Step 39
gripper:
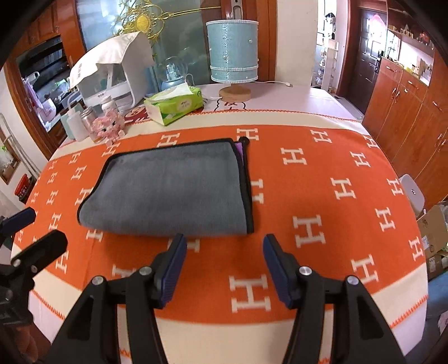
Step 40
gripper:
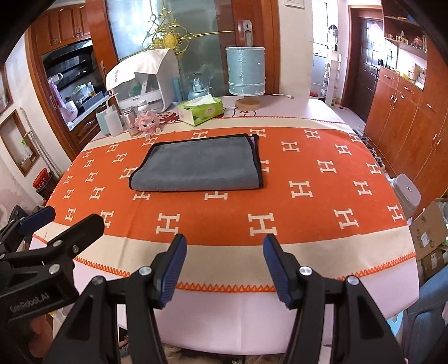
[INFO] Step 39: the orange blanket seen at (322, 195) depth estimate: 24.8 cm
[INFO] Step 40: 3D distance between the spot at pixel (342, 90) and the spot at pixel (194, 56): 302.2 cm
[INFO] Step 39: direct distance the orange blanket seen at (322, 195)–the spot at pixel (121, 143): 47.4 cm
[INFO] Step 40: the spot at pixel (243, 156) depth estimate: 39.4 cm
